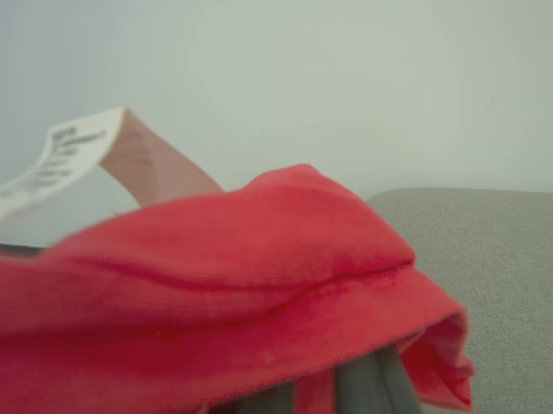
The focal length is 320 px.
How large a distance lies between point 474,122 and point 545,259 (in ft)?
0.875

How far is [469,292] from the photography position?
290 mm

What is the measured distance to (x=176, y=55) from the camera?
528 millimetres

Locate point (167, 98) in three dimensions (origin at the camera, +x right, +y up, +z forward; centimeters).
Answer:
(-19.3, 19.4, 57.4)

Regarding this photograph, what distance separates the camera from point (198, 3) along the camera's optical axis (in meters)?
0.478

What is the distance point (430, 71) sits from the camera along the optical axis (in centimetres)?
46.4

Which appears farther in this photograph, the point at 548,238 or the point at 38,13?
the point at 38,13

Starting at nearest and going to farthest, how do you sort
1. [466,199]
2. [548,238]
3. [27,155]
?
1. [548,238]
2. [466,199]
3. [27,155]

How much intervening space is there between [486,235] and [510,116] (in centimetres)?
24.6

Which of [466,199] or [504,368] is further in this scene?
[466,199]

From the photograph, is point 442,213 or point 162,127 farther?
point 162,127

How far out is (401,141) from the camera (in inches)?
20.87

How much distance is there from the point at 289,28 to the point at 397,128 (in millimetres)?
235

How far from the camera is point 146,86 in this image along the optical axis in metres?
0.569

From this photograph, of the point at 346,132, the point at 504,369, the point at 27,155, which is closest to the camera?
the point at 504,369

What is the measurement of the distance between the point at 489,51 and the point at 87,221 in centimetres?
88.6

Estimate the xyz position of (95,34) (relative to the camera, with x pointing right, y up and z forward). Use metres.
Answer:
(-0.299, 0.288, 0.534)

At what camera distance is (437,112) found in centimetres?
49.4

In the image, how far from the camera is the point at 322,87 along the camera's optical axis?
1.674 feet

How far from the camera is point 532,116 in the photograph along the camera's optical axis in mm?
464

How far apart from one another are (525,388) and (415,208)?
0.263 meters

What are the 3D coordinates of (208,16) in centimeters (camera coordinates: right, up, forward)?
(-10.3, 29.1, 48.6)

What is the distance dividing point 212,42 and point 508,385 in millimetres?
564
